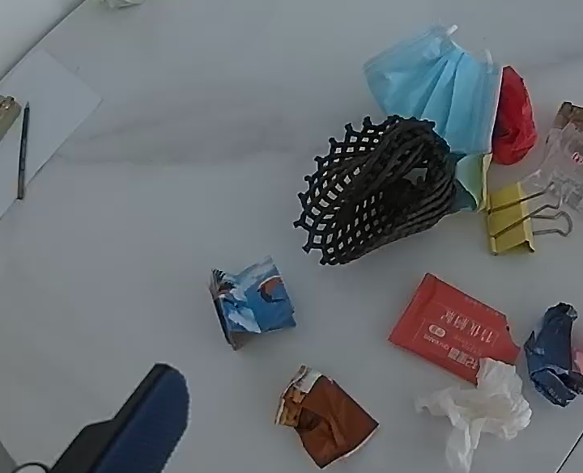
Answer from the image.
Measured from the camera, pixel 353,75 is 454 mm away.
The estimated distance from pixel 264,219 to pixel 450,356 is 184 mm.
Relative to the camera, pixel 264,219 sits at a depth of 409 mm.
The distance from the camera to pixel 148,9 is 579 mm.
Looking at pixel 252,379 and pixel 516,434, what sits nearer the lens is pixel 516,434.
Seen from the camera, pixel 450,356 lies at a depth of 319 mm.
